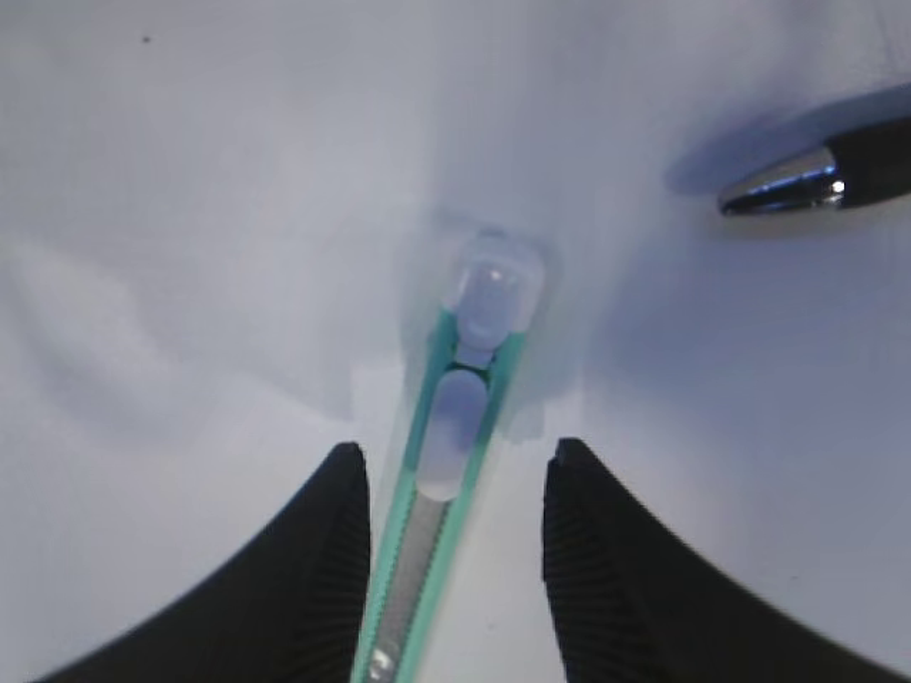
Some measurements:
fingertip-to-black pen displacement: right 6 cm; up 5 cm; back 0 cm
